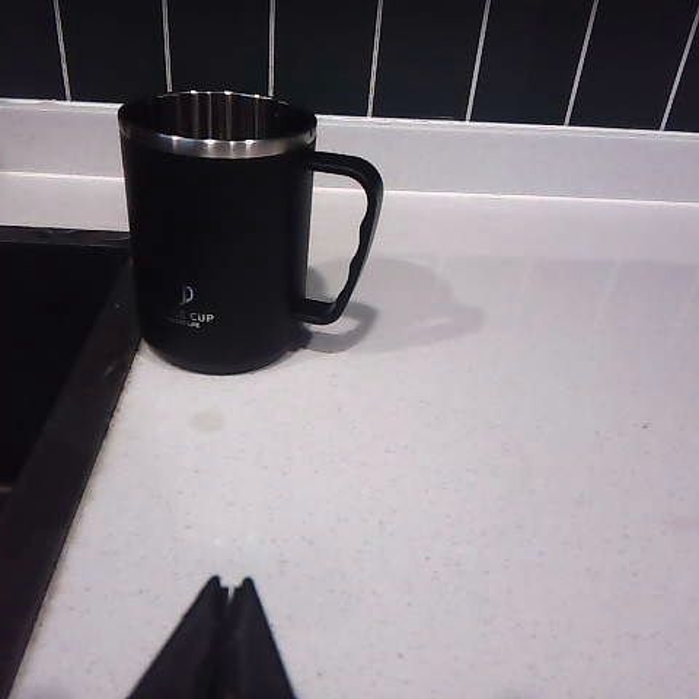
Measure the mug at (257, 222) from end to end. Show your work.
True size ~ 12.9 cm
Opposite edges: (244, 95), (272, 362)
Size in the image = sqrt((272 - 244)**2 + (362 - 95)**2) = 268 px
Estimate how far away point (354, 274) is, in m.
0.303
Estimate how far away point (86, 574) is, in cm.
21.7
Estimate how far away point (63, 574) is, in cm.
21.7
